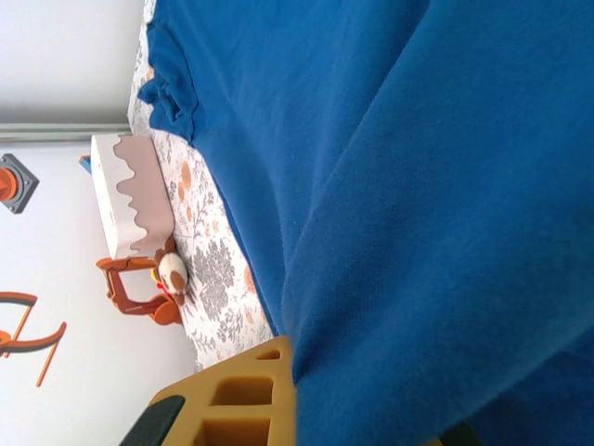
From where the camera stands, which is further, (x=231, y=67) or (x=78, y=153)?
(x=78, y=153)

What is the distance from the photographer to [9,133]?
69.0 centimetres

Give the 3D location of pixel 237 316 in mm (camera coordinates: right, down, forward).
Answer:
(-72, 112, 435)

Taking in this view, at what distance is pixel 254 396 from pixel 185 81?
42.9 centimetres

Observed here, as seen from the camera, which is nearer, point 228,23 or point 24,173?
point 228,23

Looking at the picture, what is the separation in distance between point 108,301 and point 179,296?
0.196m

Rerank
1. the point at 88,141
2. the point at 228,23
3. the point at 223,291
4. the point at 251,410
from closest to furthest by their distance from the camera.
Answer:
1. the point at 251,410
2. the point at 228,23
3. the point at 223,291
4. the point at 88,141

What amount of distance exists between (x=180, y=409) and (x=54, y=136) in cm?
84.2

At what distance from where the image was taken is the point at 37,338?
0.601m

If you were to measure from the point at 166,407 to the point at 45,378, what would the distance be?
687 mm

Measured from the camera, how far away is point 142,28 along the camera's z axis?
0.576 metres

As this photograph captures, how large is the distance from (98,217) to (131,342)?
0.835 feet

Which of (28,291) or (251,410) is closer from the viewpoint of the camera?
(251,410)

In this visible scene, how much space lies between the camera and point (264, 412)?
0.060m

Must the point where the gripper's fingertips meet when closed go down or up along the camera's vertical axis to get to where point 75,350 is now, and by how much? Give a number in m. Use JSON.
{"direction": "down", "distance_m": 0.185}

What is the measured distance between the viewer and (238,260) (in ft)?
1.339

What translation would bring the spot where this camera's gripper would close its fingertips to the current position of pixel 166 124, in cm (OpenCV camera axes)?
(-17.1, -16.0, 37.9)

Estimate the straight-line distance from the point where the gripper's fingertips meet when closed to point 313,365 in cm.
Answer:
1.9

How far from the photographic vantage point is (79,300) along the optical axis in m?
0.652

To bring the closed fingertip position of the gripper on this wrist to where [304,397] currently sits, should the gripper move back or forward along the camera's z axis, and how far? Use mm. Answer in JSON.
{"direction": "back", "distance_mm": 30}

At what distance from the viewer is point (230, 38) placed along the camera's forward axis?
1.046 ft

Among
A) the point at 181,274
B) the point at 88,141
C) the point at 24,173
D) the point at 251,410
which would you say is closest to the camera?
the point at 251,410

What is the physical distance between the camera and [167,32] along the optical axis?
44.9cm

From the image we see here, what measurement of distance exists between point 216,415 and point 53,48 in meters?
0.755

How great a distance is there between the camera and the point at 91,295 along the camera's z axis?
66.5cm

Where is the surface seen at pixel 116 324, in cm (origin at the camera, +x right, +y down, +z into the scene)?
(-33.2, 18.7, 66.5)

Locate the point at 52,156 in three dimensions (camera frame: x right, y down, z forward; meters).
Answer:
(-0.496, -0.132, 0.731)
